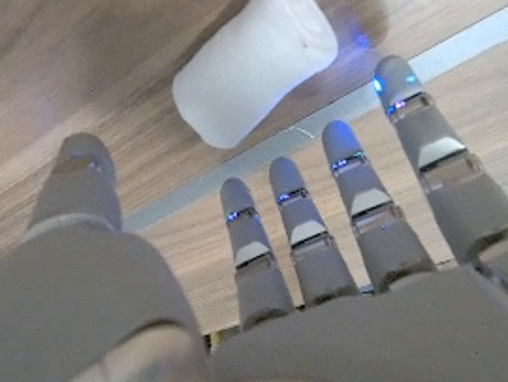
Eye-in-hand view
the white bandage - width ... 29mm.
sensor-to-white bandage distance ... 131mm.
